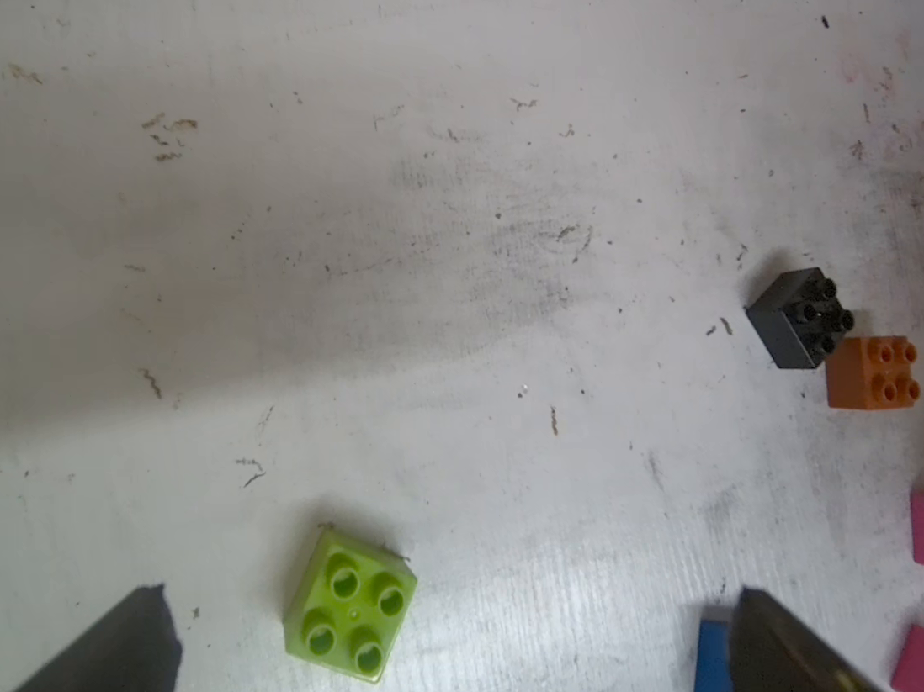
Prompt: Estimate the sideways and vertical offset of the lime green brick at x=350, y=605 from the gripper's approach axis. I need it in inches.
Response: To line the gripper up with the lime green brick at x=350, y=605 in its own frame, it should move 1 inch left and 3 inches down.

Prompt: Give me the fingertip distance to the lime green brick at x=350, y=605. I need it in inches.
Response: Around 4 inches to the lime green brick at x=350, y=605.

